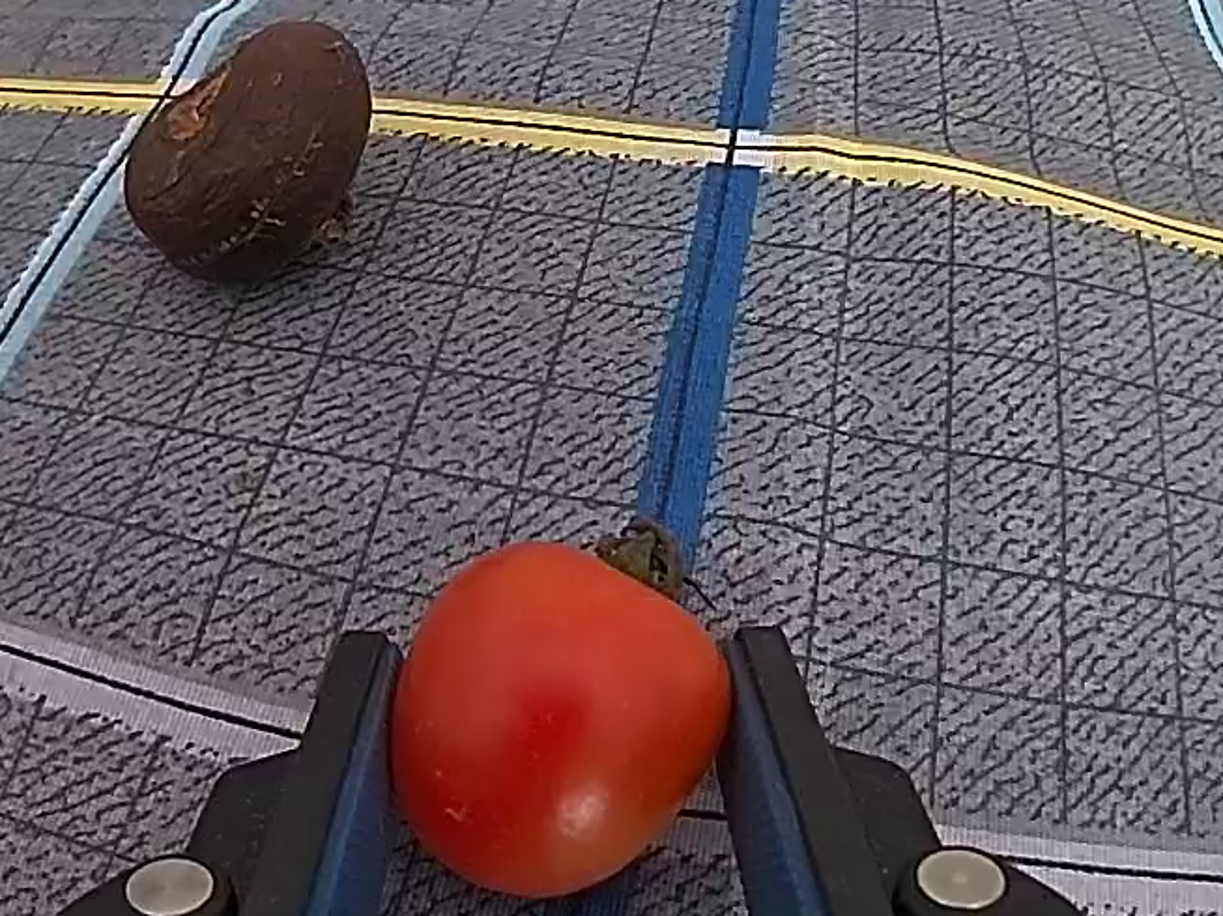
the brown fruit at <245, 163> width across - 3.8 cm
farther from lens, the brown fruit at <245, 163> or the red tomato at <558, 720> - the brown fruit
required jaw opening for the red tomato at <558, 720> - 2.9 cm
